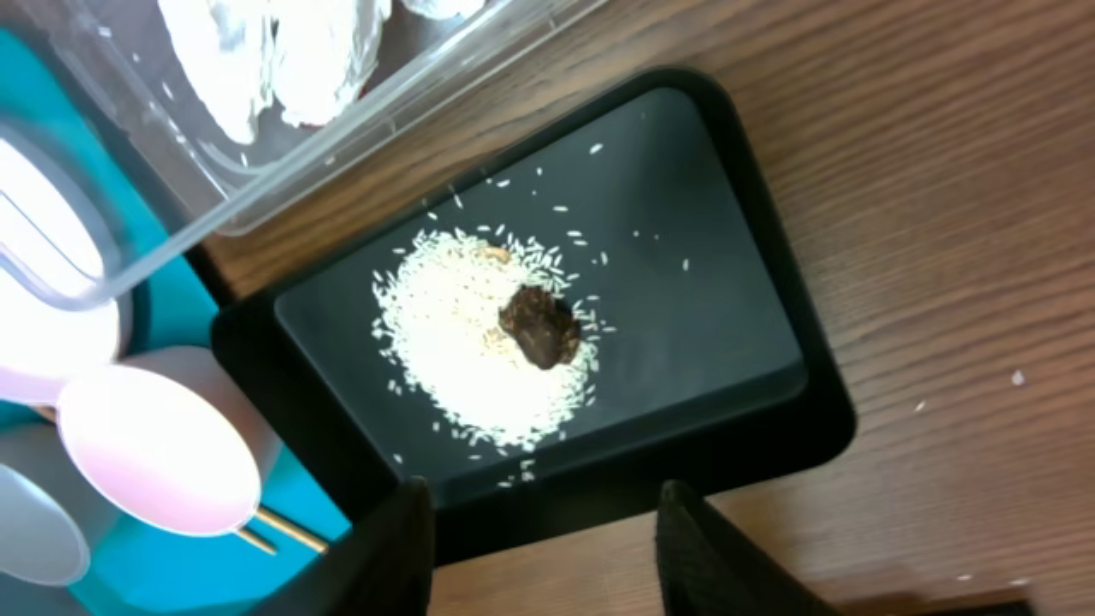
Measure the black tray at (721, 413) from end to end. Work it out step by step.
Actual span ≈ 27.3 cm
Edges: (289, 445), (785, 247)
Span in pixels = √((785 − 289)² + (445 − 247)²) = 534 px
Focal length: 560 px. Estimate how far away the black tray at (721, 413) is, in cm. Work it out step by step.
Distance from the camera = focal length × actual span ÷ span in pixels = 560 × 27.3 ÷ 534 = 28.6 cm
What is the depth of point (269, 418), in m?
0.294
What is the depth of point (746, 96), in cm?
22.6
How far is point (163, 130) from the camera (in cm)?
27.0
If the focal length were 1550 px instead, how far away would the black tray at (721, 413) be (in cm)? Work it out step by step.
Distance from the camera = focal length × actual span ÷ span in pixels = 1550 × 27.3 ÷ 534 = 79.2 cm
